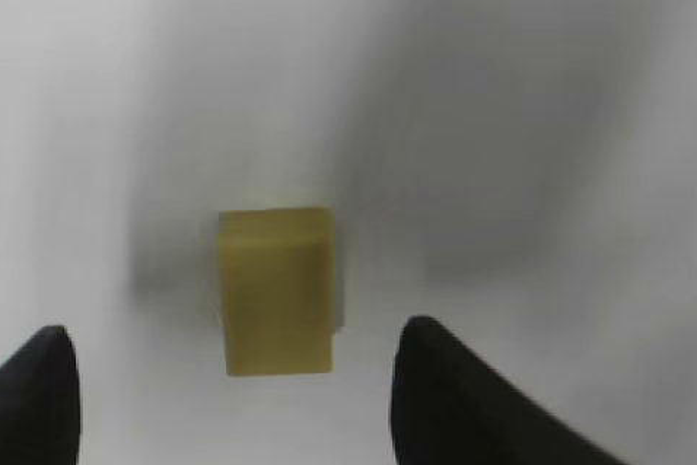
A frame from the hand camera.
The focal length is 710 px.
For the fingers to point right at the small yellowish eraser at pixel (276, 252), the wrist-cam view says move up.
